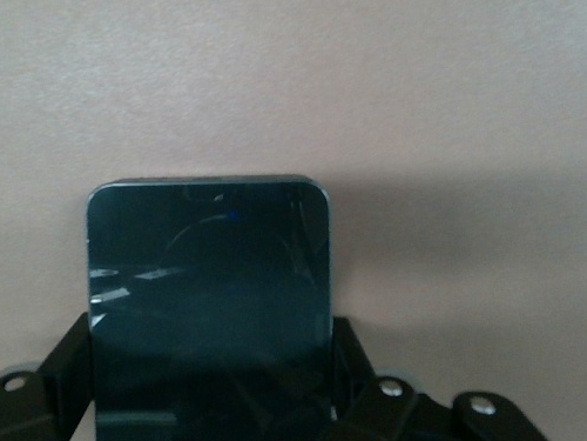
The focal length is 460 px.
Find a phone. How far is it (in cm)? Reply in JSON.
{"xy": [208, 271], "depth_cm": 13.6}
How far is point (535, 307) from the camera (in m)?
0.147
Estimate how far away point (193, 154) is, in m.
0.149
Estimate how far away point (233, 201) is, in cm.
13.5
